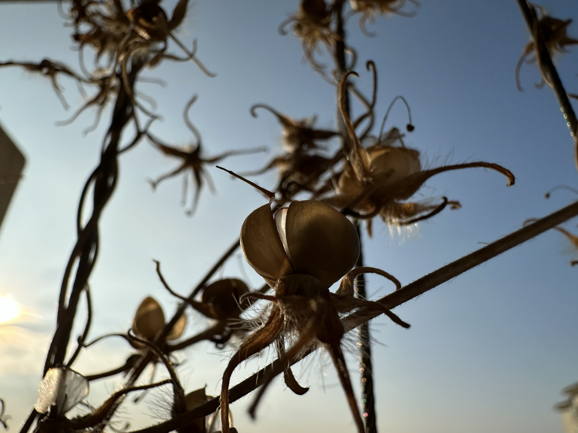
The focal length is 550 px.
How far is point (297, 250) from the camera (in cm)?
5.0
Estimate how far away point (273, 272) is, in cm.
5.2
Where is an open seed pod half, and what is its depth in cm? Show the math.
Position in the image: (299, 242)
Edges: (240, 238), (358, 245)
Size in the image = sqrt((358 - 240)^2 + (245 - 238)^2) = 118 px
Actual size: about 1.1 cm
Depth = focal length * actual size / size in the image = 550 * 1.1 / 118 = 5.1 cm
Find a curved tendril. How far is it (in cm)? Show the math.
Position in the image: (435, 171)
Edges: (396, 183), (509, 170)
Size in the image = sqrt((509 - 396)^2 + (183 - 170)^2) = 114 px
Actual size: about 1.4 cm
Depth = focal length * actual size / size in the image = 550 * 1.4 / 114 = 6.8 cm
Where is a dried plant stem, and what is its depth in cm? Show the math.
Position in the image: (90, 229)
Edges: (44, 372), (136, 62)
Size in the image = sqrt((136 - 44)^2 + (372 - 62)^2) = 323 px
Actual size: about 5.3 cm
Depth = focal length * actual size / size in the image = 550 * 5.3 / 323 = 9.0 cm
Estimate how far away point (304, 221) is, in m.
0.05
